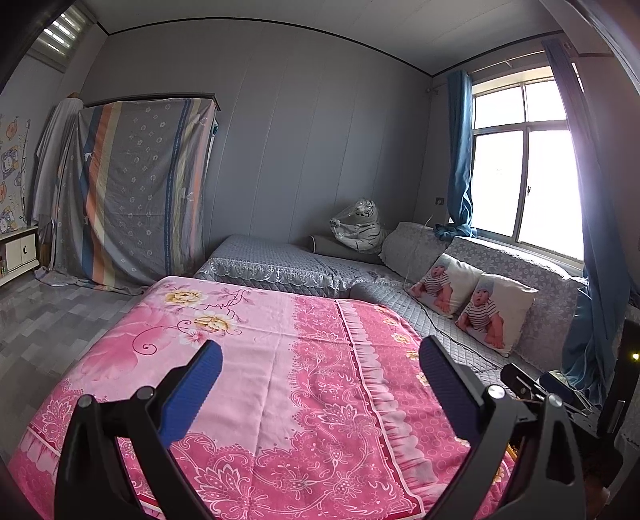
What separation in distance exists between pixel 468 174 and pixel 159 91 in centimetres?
314.2

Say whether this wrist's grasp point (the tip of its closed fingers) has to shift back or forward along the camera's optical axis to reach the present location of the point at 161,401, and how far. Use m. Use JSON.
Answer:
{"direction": "back", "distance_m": 0.067}

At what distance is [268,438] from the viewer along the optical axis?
0.843ft

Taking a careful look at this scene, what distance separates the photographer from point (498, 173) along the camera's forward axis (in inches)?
65.23

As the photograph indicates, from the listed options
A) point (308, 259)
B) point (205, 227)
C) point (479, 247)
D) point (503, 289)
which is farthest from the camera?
point (205, 227)

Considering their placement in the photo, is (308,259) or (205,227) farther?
(205,227)

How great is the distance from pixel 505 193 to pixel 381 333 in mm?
1939

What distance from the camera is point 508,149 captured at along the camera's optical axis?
151.1cm

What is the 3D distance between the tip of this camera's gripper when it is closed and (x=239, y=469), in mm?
218

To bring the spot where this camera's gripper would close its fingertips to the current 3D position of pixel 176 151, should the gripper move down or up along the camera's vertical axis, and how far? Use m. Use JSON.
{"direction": "up", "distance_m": 0.962}

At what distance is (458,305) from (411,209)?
170.4 centimetres

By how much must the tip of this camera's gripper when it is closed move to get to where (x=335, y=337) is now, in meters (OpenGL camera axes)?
(0.035, -0.115, -0.425)

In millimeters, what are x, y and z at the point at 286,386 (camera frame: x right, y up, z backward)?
(-55, -187, -371)

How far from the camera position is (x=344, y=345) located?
1.735 feet

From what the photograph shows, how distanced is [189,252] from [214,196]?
0.69 m

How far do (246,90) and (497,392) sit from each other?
2734 millimetres

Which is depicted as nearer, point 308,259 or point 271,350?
point 271,350

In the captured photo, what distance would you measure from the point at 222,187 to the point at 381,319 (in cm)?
206.8

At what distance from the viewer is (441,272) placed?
4.661 ft

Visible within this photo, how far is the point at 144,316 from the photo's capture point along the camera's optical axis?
1.431 ft

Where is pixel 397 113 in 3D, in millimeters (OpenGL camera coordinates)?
(892, 1825, -2310)

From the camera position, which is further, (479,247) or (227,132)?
(227,132)

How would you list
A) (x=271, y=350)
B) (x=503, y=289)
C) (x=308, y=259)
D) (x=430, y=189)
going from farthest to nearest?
(x=430, y=189)
(x=308, y=259)
(x=503, y=289)
(x=271, y=350)

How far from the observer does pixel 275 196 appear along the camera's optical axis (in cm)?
229.6

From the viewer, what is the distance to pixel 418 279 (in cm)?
181.5

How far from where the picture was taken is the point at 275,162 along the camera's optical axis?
220.0cm

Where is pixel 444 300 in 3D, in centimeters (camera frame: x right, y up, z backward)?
(72.2, -16.5, -129.7)
